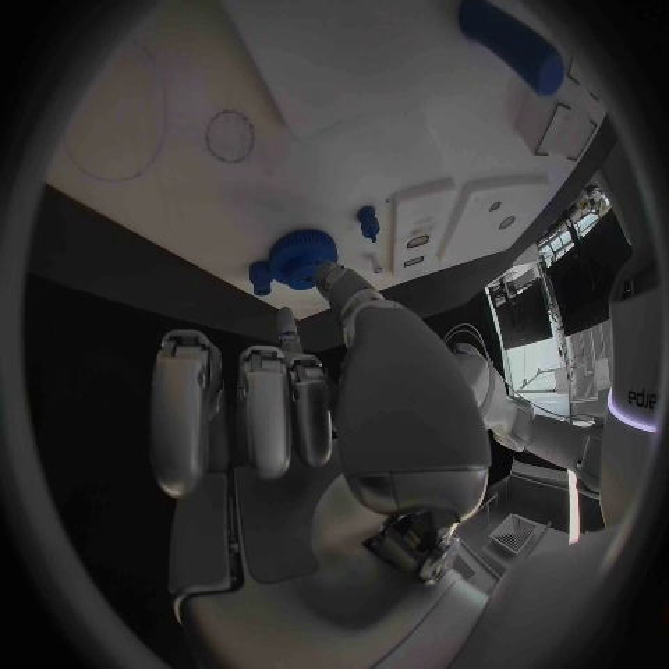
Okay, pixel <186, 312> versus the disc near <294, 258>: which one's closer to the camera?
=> The disc near <294, 258> sits closer.
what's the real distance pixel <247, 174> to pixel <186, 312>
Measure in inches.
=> About 7.2 in.
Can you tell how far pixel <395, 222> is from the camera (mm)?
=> Approximately 137 mm.
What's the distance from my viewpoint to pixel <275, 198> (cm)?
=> 10.1 cm.
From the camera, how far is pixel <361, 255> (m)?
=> About 0.185 m from the camera.
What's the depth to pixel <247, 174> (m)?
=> Maybe 0.081 m.
